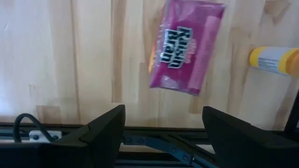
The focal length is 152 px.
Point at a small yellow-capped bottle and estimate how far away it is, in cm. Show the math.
Position in the image: (274, 60)
Edges: (273, 72), (275, 46)
Span in pixels = √((275 − 273)² + (72 − 46)²) = 26 px
Real span ≈ 3.6 cm
Distance from the camera = focal length × real span / span in pixels = 152 × 3.6 / 26 = 21.0 cm
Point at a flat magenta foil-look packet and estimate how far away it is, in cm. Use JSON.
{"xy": [186, 45], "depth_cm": 11.0}
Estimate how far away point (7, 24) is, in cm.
21.2
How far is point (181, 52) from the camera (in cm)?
11.1
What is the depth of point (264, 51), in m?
0.214
